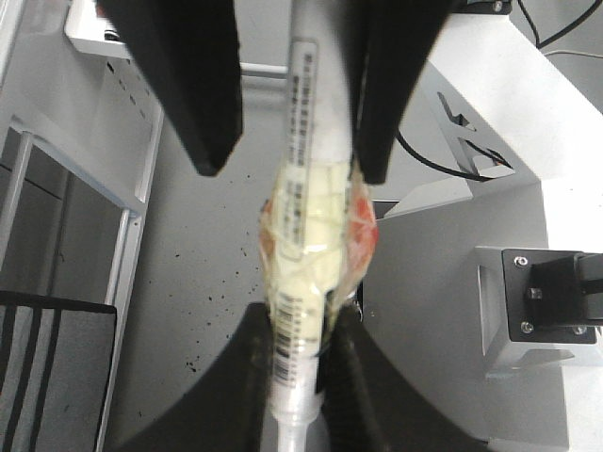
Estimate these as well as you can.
| closer to viewer the spot at pixel [250, 121] vs the spot at pixel [247, 406] | The spot at pixel [247, 406] |
| depth of the spot at pixel [208, 334] | 41.5 inches |
| the spot at pixel [40, 334] depth from viewpoint | 17.4 inches |
| real distance the spot at pixel [208, 334] to the spot at pixel [430, 299] | 23.2 inches |
| the spot at pixel [183, 193] camera depth | 45.1 inches |
| measured distance the spot at pixel [40, 334] to the spot at pixel [183, 193] | 28.4 inches |
| distance from camera to the spot at pixel [430, 299] | 25.2 inches |
| estimated depth of the spot at pixel [182, 117] | 3.5 inches |
